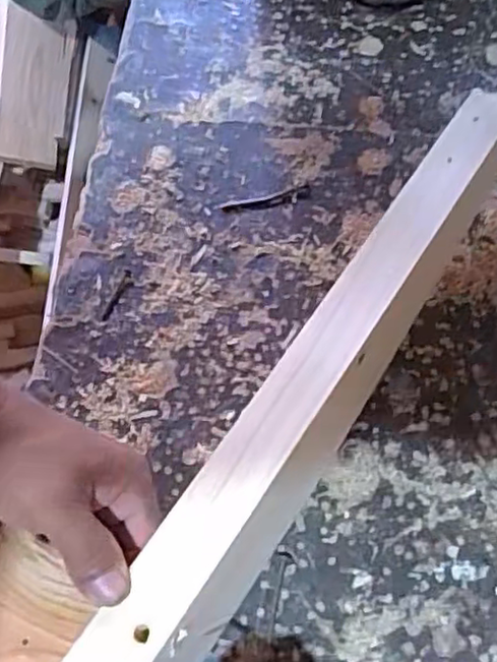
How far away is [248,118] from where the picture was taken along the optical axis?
0.540 metres

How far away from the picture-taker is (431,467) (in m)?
0.410

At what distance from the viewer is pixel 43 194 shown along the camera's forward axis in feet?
3.957

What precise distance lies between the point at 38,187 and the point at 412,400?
988mm

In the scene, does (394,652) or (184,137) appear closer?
(394,652)

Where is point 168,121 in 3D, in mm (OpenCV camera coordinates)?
(-63, -166, 543)

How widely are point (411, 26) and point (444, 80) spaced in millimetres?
65

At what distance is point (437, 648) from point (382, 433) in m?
0.122

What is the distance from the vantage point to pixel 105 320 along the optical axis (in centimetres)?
47.3

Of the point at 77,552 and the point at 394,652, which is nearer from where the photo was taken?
the point at 77,552

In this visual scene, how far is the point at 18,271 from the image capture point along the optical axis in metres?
1.224

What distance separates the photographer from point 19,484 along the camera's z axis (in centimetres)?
32.3

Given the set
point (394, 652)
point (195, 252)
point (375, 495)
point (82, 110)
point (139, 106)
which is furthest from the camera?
point (82, 110)

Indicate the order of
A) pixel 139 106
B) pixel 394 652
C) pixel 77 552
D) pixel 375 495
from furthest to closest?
pixel 139 106 → pixel 375 495 → pixel 394 652 → pixel 77 552

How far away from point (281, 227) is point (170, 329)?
0.364 feet

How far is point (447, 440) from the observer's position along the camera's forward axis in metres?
0.416

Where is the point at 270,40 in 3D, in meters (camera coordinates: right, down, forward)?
(0.019, -0.249, 0.578)

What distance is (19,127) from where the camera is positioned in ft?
3.418

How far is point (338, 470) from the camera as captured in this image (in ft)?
1.357

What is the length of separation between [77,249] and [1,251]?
0.758 m

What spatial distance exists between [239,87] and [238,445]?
328mm

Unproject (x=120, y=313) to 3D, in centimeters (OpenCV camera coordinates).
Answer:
(-8.7, -1.2, 47.5)

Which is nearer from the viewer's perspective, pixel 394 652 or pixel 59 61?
pixel 394 652
